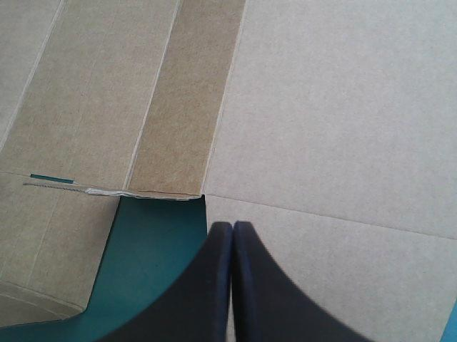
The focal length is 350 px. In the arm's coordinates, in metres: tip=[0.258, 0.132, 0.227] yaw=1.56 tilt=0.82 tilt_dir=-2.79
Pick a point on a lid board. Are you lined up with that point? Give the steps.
Lid board: at (321, 107)
Spot straight below the gripper: (301, 275)
Offset right in the picture: about 0.025 m
Offset up in the picture: about 0.128 m
Picture right, in the arm's axes = (cos(yaw), sin(yaw)) = (cos(1.56), sin(1.56)) = (0.011, 1.000)
Picture up, in the arm's axes = (-sin(yaw), cos(yaw)) = (-1.000, 0.011)
Move = offset right * picture right + offset up * picture up = 0.025 * (0.011, 1.000) + 0.128 * (-1.000, 0.011) = (-0.128, 0.026) m
New position = tip + move = (0.258, 0.132) + (-0.128, 0.026) = (0.130, 0.158) m
Distance to move = sqrt((-0.128)^2 + 0.026^2) = 0.131 m
Lined up (within 0.02 m)? 0.131 >= 0.02, so no
